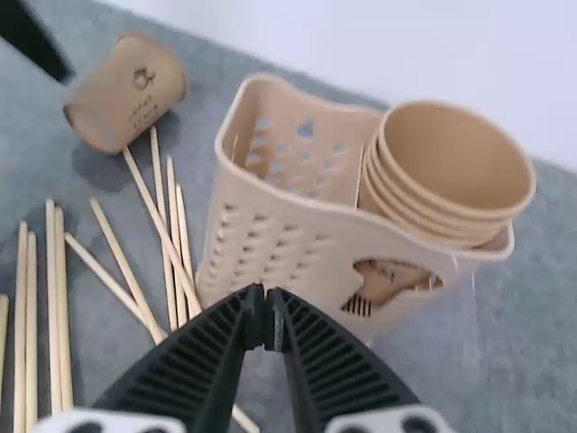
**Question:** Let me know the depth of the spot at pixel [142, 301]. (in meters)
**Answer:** The spot at pixel [142, 301] is at a depth of 0.277 m.

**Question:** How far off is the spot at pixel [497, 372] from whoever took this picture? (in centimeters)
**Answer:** Seen from the camera, the spot at pixel [497, 372] lies at a depth of 31.7 cm.

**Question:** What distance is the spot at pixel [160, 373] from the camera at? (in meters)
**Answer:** Looking through the camera, the spot at pixel [160, 373] is about 0.089 m away.

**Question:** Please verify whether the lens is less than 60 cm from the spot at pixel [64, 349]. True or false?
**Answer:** True.

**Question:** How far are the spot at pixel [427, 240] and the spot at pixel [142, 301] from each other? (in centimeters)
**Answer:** The distance from the spot at pixel [427, 240] to the spot at pixel [142, 301] is 19.3 cm.

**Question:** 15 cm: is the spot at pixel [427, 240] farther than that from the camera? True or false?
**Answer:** True.

